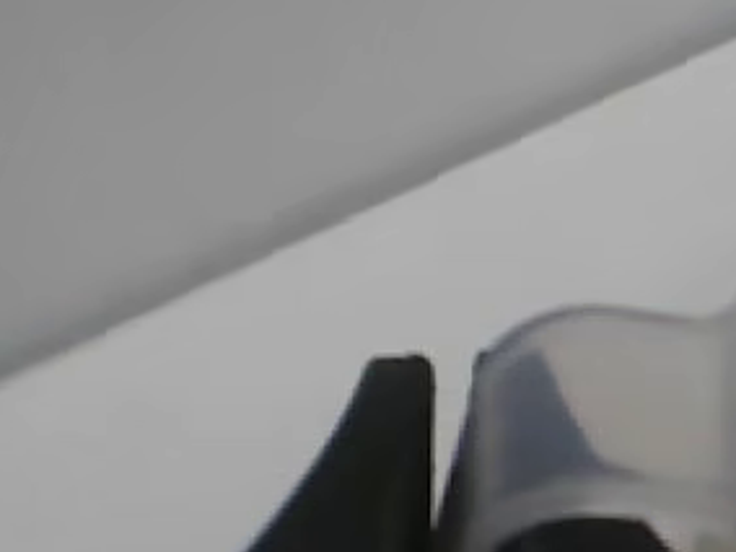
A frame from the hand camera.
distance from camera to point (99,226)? About 15.9 inches.
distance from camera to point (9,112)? About 14.8 inches.
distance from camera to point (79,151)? About 15.3 inches.
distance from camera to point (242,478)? About 14.1 inches.
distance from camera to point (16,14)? About 14.2 inches.
